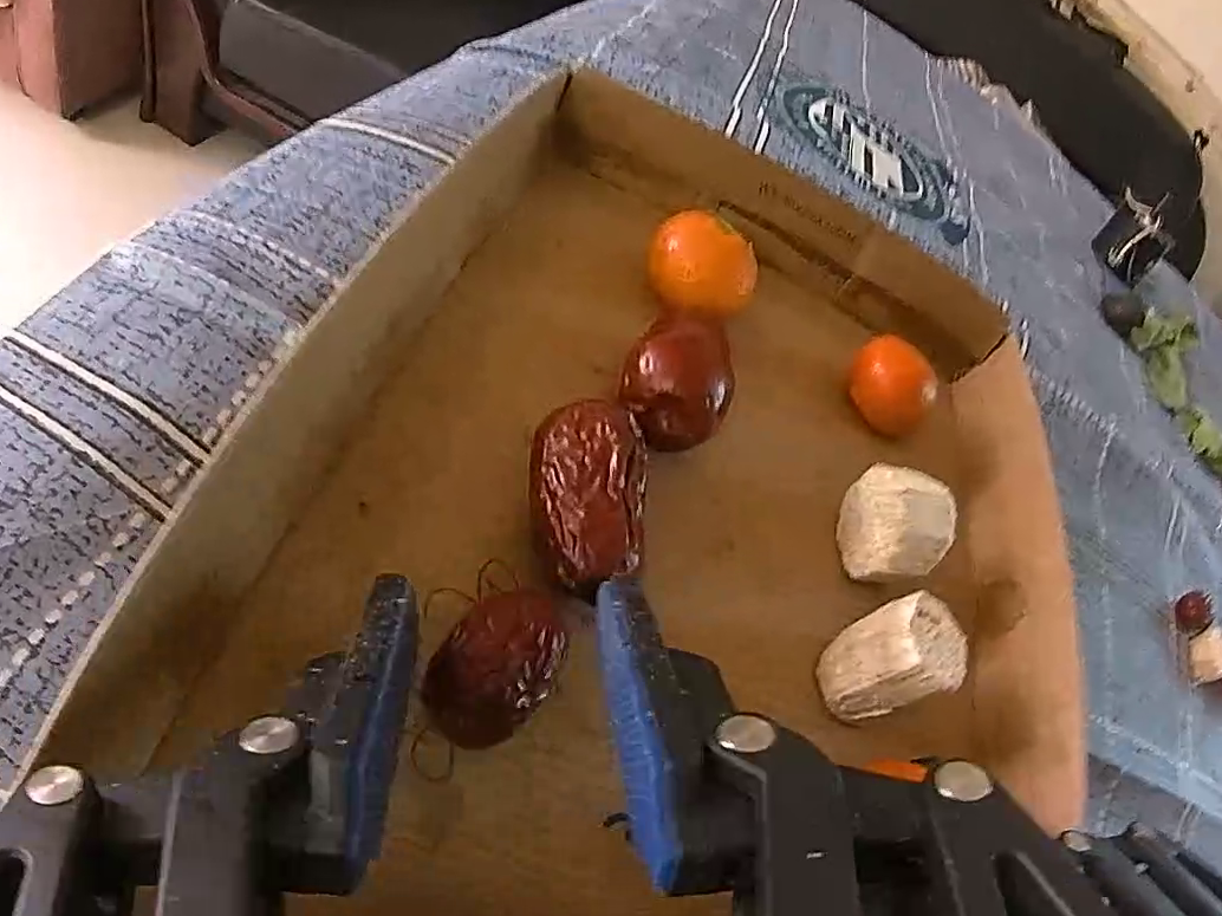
(1) If the cardboard tray @ 325,369 swapped spots with whatever lies at the centre of the frame, would the centre item head right or left?
Solution: left
(2) Which way should the cardboard tray @ 325,369 slide to reach the nearer side edge of the photo, right or left?
Solution: left
